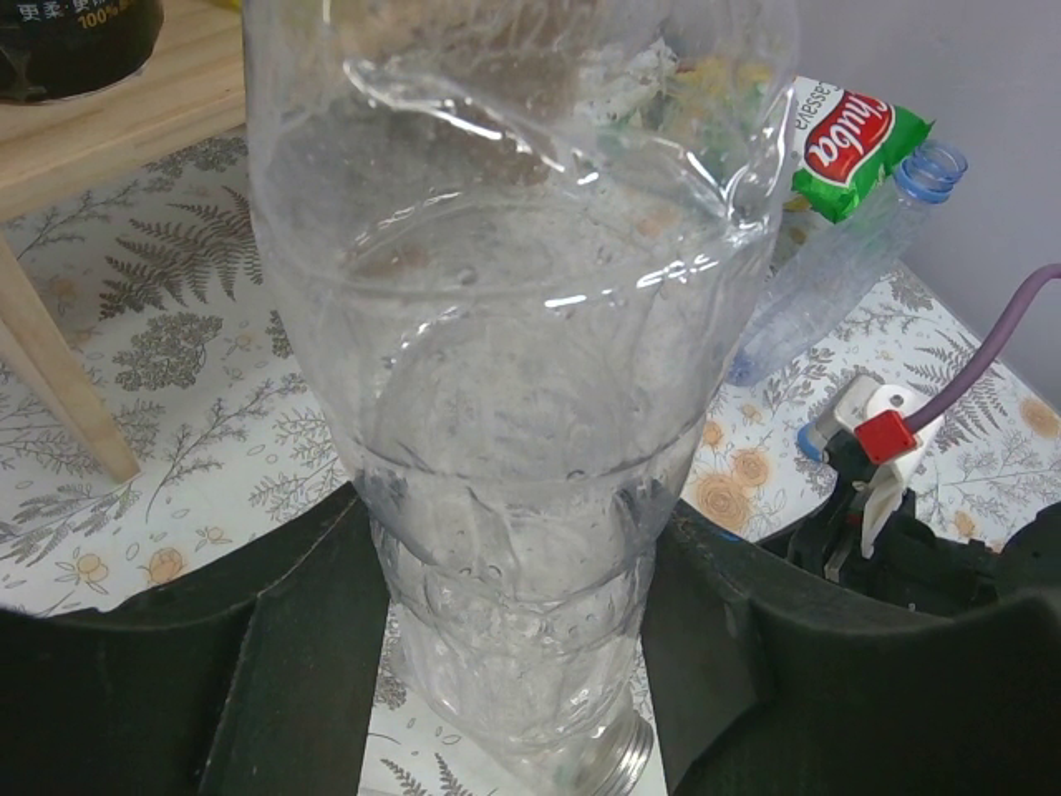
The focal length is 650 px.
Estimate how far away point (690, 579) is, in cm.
9.2
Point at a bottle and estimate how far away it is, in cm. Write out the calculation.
Location: (823, 282)
Endpoints: (728, 382), (952, 148)
Size in pixels = √((952 - 728)² + (382 - 148)²) = 324 px
True size ≈ 22.2 cm
Depth = focal length · true size / size in pixels = 650 · 22.2 / 324 = 44.5 cm
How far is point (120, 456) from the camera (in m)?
0.355
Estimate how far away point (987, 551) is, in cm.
31.1
